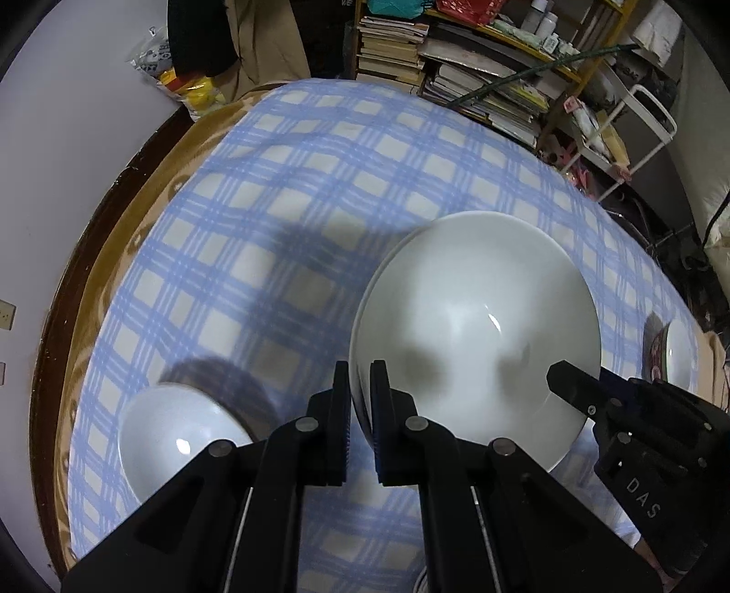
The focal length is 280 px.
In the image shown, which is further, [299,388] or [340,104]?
[340,104]

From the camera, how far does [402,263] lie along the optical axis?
0.439ft

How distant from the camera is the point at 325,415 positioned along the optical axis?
0.087 metres

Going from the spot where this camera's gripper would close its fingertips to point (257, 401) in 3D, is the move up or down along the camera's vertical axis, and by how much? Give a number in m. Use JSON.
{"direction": "down", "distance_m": 0.039}

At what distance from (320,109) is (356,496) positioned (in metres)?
0.375

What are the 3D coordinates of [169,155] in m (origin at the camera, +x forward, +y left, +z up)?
(0.301, 0.281, 0.207)

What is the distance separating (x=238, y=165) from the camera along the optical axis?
0.240m

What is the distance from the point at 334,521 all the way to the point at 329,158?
0.304 metres

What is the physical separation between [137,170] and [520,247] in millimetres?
1113

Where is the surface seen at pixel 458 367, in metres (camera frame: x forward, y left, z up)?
(0.157, -0.058, -0.042)

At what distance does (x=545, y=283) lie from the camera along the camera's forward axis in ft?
0.455

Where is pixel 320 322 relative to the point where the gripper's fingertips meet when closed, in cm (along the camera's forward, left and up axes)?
(6.4, 2.9, 1.7)

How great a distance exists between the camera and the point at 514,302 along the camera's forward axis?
0.155m

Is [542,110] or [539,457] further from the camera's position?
[542,110]

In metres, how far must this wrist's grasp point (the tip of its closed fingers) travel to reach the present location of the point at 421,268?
0.060

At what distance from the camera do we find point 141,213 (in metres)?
0.286

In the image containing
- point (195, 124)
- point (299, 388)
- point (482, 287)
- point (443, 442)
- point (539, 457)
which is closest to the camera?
point (443, 442)

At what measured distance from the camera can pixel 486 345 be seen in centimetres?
16.0

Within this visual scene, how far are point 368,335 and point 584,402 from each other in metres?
0.119

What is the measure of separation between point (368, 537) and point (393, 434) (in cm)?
16.5

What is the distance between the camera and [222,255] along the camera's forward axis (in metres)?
0.207

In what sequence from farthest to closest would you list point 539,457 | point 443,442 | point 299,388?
point 299,388 > point 539,457 > point 443,442

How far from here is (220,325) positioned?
0.626ft

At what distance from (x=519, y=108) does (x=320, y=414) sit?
1.011 metres

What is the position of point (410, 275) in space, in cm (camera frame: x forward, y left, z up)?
(14.1, -2.5, 1.1)

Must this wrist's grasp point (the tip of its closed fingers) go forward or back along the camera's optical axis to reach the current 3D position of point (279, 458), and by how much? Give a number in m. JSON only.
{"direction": "back", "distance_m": 0.069}

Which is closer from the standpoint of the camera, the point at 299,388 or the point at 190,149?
the point at 299,388
